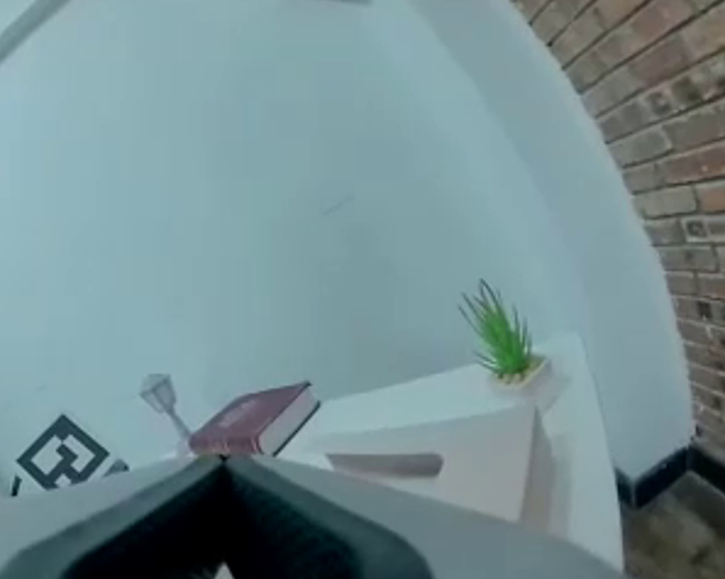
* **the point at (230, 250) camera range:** 84.0 centimetres
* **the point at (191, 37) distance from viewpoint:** 76.7 centimetres
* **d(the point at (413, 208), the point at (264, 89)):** 46.2 centimetres
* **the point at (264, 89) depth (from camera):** 80.9 centimetres
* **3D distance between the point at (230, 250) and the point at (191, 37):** 58.7 centimetres
